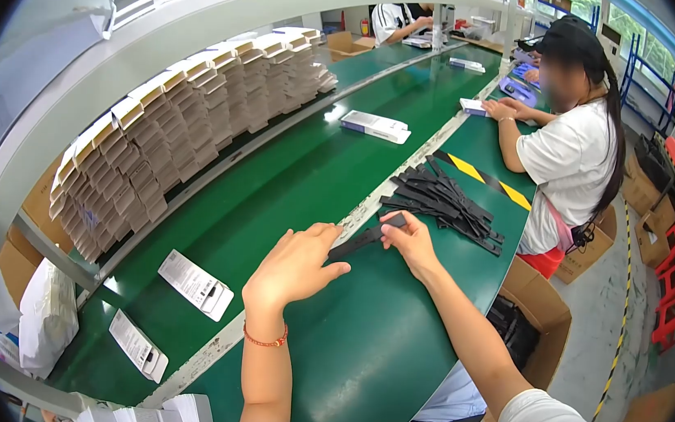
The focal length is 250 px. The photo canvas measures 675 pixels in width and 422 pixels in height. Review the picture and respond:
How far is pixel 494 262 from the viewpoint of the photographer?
0.419m

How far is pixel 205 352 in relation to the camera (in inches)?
14.01

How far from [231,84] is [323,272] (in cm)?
64.5

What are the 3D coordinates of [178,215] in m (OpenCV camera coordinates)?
(-0.440, 0.010, 0.592)

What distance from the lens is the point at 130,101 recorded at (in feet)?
1.524

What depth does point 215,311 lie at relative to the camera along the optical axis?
415 mm

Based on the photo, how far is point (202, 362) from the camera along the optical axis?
346mm

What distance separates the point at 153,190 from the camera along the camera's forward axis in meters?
0.580

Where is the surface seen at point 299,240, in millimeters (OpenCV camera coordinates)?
(-42, 33, 279)

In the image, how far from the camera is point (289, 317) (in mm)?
402

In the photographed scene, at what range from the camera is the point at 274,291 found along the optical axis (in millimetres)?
226

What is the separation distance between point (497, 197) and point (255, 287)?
55.6cm

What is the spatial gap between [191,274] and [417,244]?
43.5 centimetres

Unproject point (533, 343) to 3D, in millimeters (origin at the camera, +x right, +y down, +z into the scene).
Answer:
(810, 550, 691)

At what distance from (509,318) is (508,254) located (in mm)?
645

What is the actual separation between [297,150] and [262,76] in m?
0.277

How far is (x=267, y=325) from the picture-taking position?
22.8 cm
